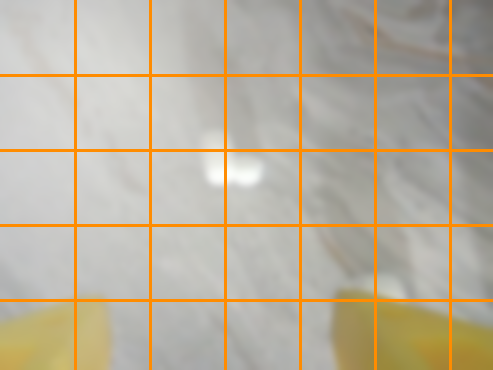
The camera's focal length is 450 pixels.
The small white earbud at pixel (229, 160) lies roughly 0.082 m from the fingertips.
